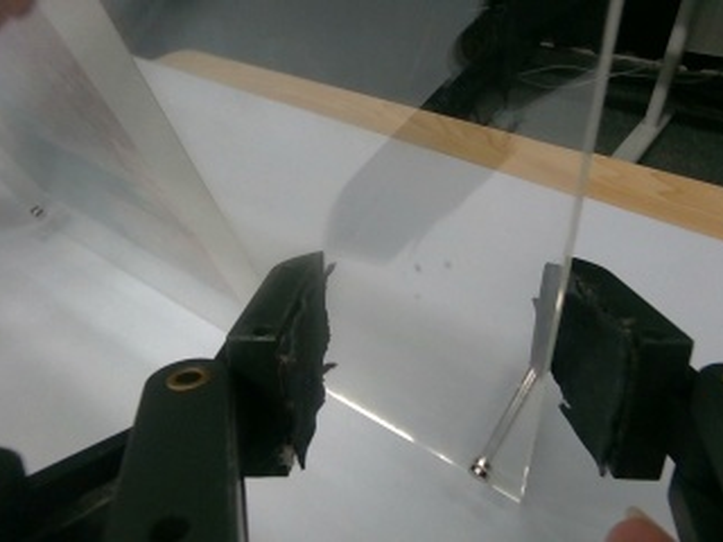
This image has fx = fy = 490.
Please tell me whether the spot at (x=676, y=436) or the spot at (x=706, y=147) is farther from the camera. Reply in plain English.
It's the spot at (x=706, y=147).
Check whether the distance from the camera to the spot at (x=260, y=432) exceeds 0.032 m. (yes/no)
yes
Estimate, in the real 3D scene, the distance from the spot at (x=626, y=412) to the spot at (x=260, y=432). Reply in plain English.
Straight line: 0.056 m.
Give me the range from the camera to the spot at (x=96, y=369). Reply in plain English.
The depth is 0.239 m.
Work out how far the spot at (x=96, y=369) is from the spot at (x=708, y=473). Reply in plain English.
Just about 0.247 m.
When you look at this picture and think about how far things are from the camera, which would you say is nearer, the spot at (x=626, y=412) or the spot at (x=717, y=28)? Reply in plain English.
The closer one is the spot at (x=626, y=412).
